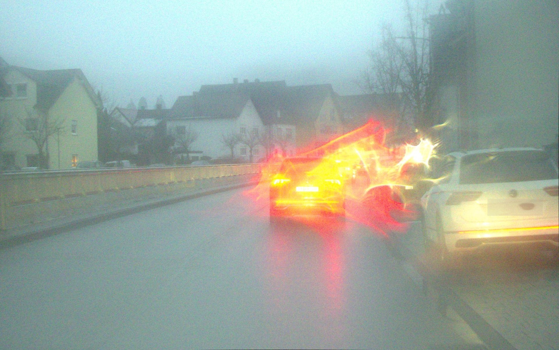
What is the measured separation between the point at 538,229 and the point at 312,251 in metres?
10.2

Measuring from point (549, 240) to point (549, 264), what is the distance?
12.2 inches

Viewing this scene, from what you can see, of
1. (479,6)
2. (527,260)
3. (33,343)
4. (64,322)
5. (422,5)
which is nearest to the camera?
(33,343)

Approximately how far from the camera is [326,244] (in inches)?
890

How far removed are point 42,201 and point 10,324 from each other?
508 inches

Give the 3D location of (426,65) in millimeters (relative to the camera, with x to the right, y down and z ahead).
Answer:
(3719, -2630, 24973)

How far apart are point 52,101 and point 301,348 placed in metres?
73.8

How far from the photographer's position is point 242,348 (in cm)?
831

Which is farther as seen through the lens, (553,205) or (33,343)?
(553,205)

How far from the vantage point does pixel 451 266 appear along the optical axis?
1344cm

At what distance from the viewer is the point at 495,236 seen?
12873 mm

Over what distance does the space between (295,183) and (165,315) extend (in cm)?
1312

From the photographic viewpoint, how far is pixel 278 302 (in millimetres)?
11051

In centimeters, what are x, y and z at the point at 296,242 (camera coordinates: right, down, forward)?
(42, 159, 2256)

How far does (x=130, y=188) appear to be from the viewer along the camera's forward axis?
30480 millimetres

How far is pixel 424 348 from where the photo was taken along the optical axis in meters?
8.37

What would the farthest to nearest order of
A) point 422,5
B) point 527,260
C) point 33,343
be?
point 422,5 → point 527,260 → point 33,343

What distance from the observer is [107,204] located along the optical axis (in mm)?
26351

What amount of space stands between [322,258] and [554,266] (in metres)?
9.95

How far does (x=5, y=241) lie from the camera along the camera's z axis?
52.6ft

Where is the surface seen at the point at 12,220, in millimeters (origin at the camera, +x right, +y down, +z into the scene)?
(-4913, 907, 18482)

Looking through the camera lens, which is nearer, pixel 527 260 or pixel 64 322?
pixel 64 322

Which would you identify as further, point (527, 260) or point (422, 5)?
point (422, 5)
